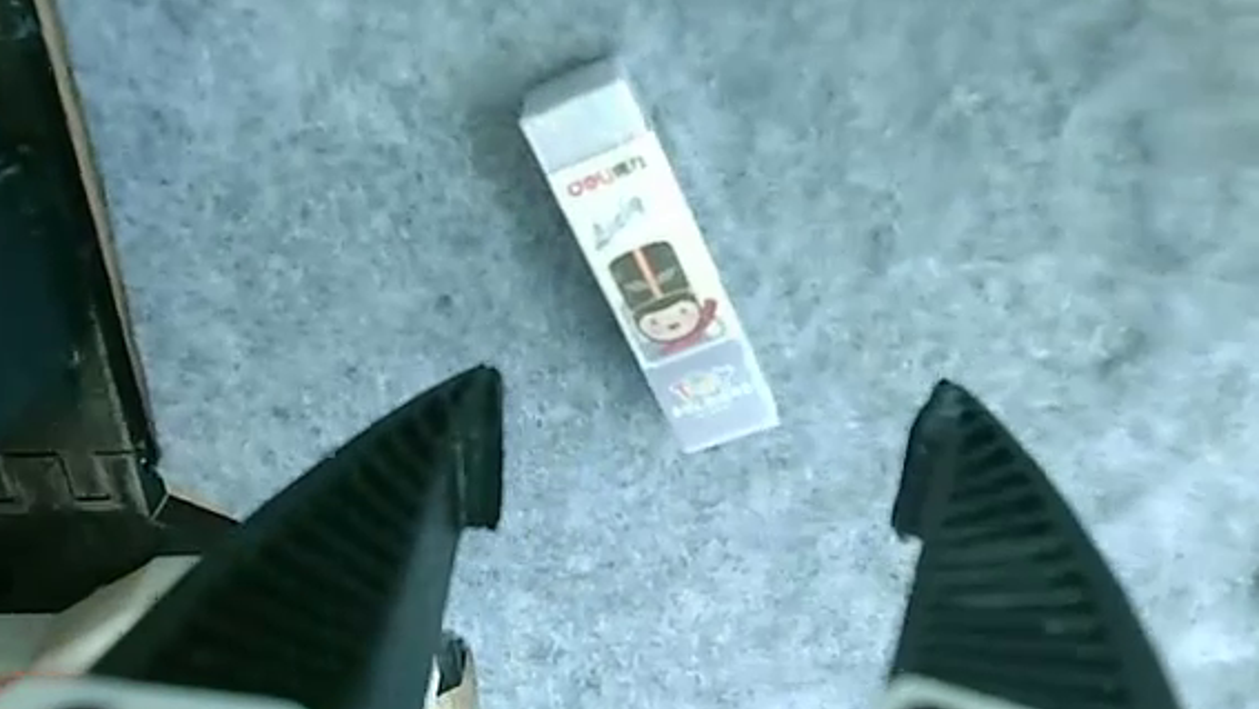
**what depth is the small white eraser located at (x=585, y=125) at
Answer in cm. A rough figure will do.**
About 14 centimeters.

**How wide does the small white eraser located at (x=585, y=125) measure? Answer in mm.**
The small white eraser located at (x=585, y=125): about 17 millimeters.

